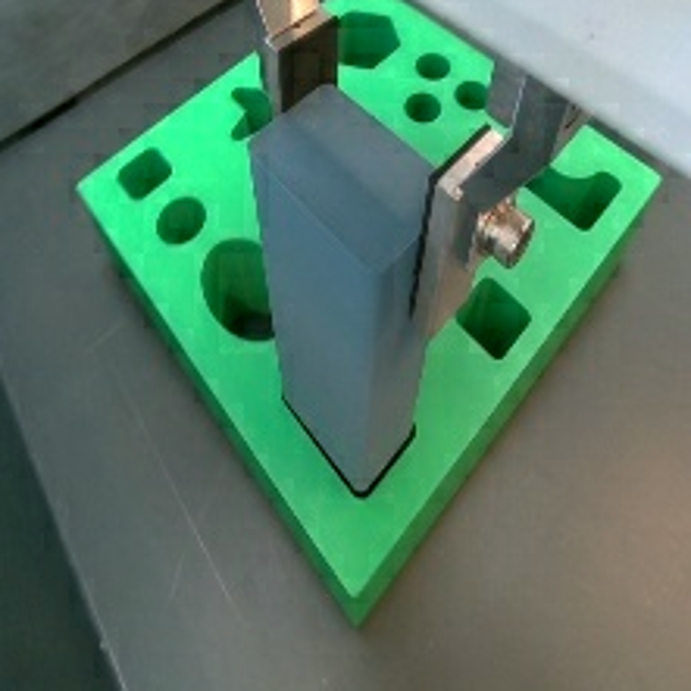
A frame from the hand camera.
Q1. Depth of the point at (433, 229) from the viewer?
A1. The point at (433, 229) sits about 11.3cm away.

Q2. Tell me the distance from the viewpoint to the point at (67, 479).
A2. Around 25.3cm.

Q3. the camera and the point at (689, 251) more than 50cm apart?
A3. no

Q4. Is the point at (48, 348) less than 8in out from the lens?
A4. no

